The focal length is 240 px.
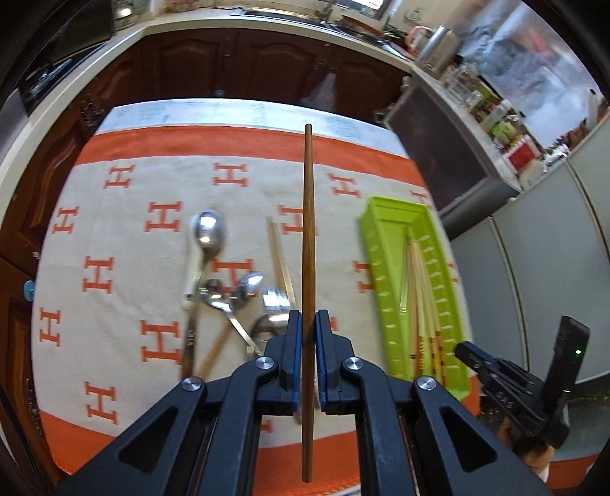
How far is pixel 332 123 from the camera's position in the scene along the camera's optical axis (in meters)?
0.428

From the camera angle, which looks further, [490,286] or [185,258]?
[490,286]

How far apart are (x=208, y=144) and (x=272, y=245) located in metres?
0.197

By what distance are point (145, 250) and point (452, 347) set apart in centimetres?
42.1

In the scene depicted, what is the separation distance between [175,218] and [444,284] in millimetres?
375

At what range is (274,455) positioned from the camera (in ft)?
0.599

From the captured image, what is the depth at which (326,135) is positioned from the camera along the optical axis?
0.403 meters

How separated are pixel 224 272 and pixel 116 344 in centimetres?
15.3

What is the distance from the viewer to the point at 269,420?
20.0 centimetres

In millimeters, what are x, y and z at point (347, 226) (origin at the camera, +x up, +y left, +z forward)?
(47, -62, 324)

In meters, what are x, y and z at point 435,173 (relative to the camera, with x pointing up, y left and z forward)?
(0.313, -0.479, 0.714)

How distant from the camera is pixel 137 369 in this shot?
0.583ft

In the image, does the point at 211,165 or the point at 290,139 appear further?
the point at 290,139

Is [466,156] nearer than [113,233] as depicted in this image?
No

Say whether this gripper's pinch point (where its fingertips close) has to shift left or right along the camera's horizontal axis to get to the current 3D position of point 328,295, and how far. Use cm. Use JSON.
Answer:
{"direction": "right", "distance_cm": 2.9}

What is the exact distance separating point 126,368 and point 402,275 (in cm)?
36.9

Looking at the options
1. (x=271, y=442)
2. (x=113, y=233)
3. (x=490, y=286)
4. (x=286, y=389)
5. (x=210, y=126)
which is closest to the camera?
(x=286, y=389)

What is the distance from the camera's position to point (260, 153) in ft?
1.086

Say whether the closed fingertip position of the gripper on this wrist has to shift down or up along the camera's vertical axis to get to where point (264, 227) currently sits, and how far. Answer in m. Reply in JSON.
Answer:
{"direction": "up", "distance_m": 0.074}

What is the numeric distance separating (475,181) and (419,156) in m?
0.279

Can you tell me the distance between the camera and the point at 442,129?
64.4 cm

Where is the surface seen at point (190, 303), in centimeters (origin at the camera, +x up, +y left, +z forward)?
(-4.6, 11.9, 22.2)

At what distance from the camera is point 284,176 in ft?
1.070

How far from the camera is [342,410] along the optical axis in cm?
6.8

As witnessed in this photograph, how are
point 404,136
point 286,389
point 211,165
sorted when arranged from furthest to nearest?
point 404,136
point 211,165
point 286,389

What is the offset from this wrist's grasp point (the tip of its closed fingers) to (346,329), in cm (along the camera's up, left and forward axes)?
(-4.8, -5.0, 13.4)

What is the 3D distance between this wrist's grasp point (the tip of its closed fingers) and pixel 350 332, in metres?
0.154
